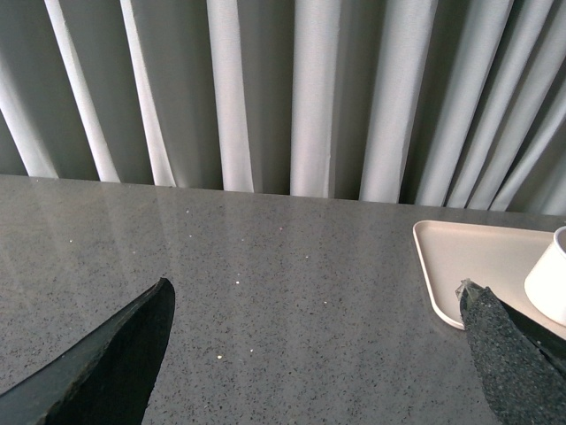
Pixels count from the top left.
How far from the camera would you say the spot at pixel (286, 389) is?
33cm.

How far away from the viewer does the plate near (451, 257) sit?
52cm.

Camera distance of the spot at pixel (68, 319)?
40cm.

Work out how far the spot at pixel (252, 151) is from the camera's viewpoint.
62cm.

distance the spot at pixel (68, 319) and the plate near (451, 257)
51cm.

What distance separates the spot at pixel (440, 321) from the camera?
41cm.

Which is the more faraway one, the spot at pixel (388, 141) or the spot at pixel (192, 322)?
The spot at pixel (388, 141).

